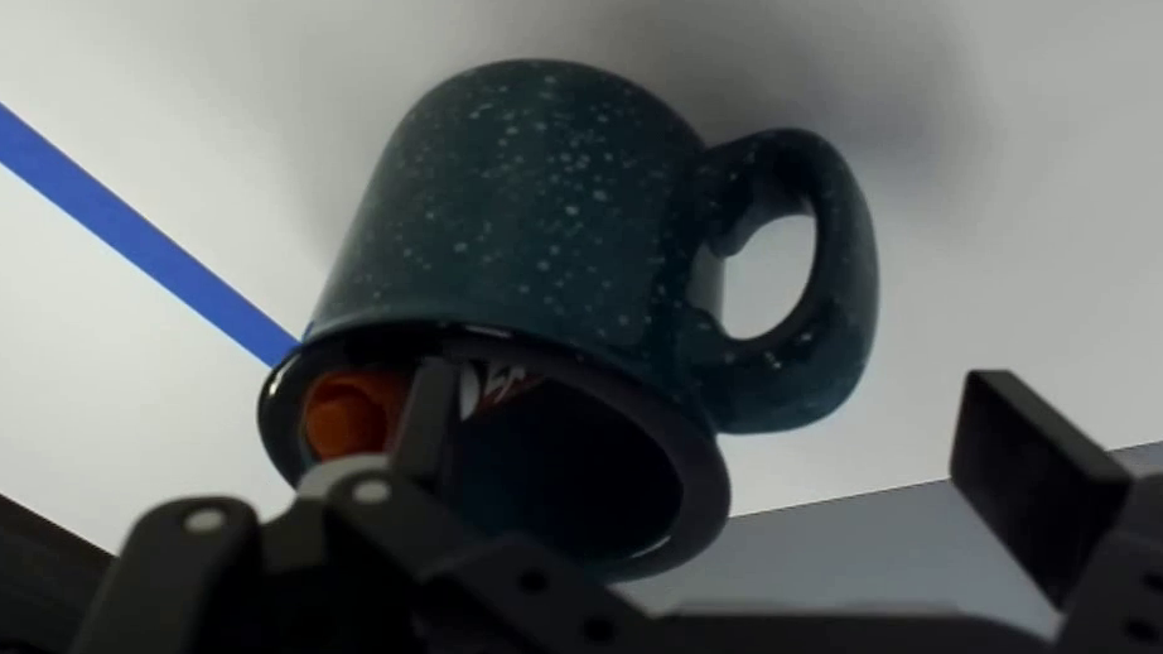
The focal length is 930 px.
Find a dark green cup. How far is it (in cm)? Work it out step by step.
Position in the image: (554, 215)
Edges: (344, 245), (845, 396)
Size in the image = √((845 − 344)² + (396 − 245)²) = 523 px
Real size ≈ 10.5 cm
Depth = focal length × real size / size in the image = 930 × 10.5 / 523 = 18.7 cm
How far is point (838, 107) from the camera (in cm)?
22.1
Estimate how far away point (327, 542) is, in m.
0.111
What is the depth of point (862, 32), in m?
0.206
